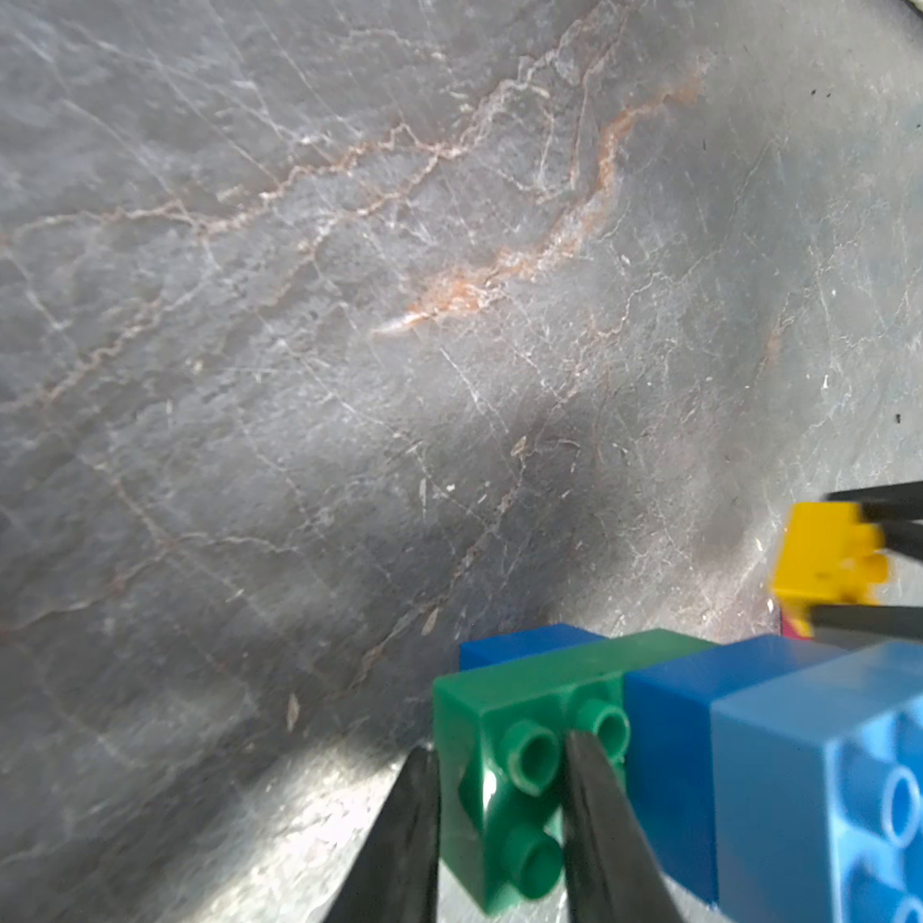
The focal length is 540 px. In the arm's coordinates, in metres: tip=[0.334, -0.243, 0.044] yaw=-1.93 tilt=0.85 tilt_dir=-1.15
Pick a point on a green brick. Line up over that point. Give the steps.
Green brick: pixel (505, 711)
Where the gripper would land: (493, 780)
Gap right in the picture ≈ -0.003 m
Gap up in the picture ≈ 0.013 m
Picture right, in the arm's axes = (cos(yaw), sin(yaw)) = (cos(-1.93), sin(-1.93)) = (-0.352, -0.936)
Picture up, in the arm's axes = (-sin(yaw), cos(yaw)) = (0.936, -0.352)
Move = gap right · picture right + gap up · picture up = -0.003 · (-0.352, -0.936) + 0.013 · (0.936, -0.352) = (0.013, -0.002) m
Goal = tip + move = (0.334, -0.243) + (0.013, -0.002) = (0.347, -0.245) m
Length of the move = √(0.013² + (-0.002)²) = 0.013 m
Lined up before moving (within 0.02 m)? 0.013 < 0.02, so yes
